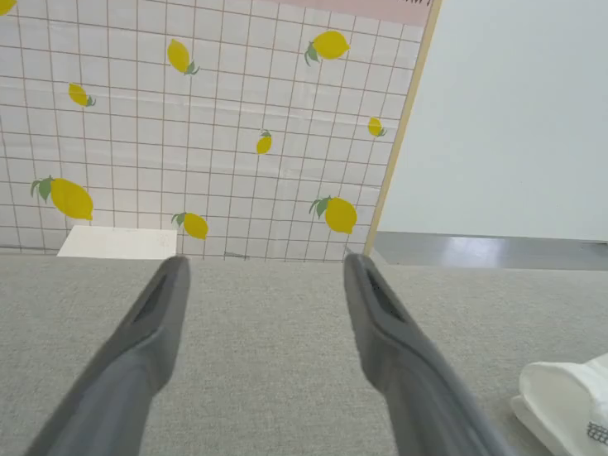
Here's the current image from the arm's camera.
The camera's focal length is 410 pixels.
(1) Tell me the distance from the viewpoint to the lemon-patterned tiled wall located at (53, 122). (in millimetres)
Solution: 718 millimetres
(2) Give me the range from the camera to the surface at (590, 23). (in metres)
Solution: 1.138 metres
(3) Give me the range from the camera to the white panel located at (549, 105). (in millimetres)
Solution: 1219 millimetres
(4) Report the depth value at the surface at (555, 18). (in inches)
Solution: 43.5 inches
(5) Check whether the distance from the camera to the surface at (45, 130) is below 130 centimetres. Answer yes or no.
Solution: yes
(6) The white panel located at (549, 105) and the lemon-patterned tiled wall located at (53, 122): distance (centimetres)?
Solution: 126.3 centimetres
